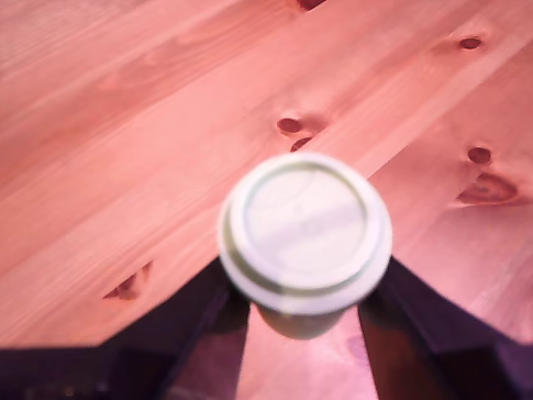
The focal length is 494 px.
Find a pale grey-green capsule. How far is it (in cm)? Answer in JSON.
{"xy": [305, 232], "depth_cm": 9.2}
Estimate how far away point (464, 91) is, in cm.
36.7
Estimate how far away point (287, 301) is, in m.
0.09
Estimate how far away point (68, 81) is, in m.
0.36
